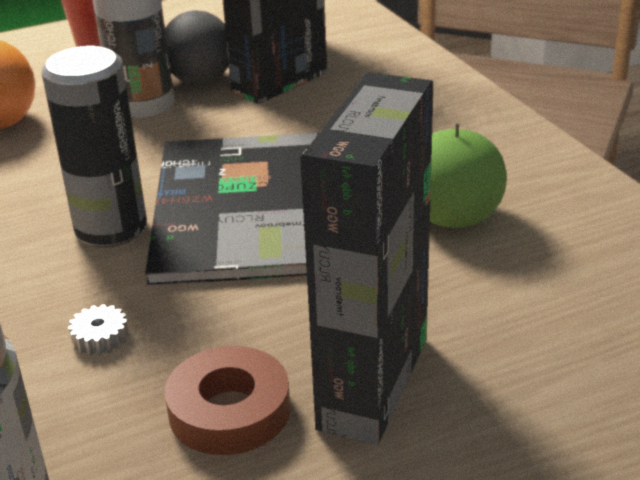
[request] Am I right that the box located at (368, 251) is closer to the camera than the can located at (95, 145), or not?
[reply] yes
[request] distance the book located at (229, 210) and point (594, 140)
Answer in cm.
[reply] 115.3
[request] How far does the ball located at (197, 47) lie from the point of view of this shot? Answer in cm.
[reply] 91.0
